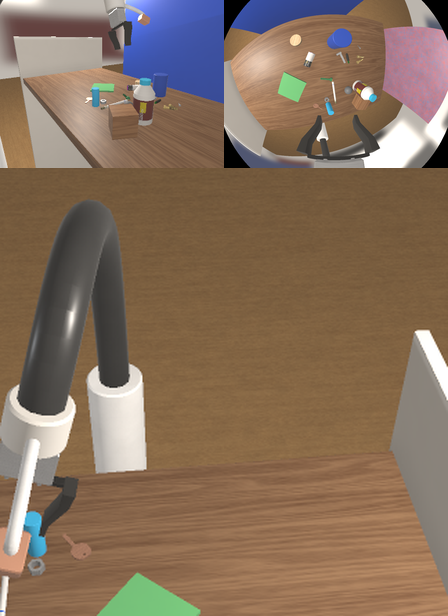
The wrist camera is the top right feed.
forward gap from the jaw tips along the gripper's pointing direction to the nut at pixel (x=327, y=100)	7 inches
forward gap from the jaw tips along the gripper's pointing direction to the bolt at pixel (x=327, y=79)	7 inches
forward gap from the jaw tips along the gripper's pointing direction to the ball at pixel (x=348, y=89)	7 inches
forward gap from the jaw tips along the gripper's pointing direction to the battery at pixel (x=309, y=59)	6 inches
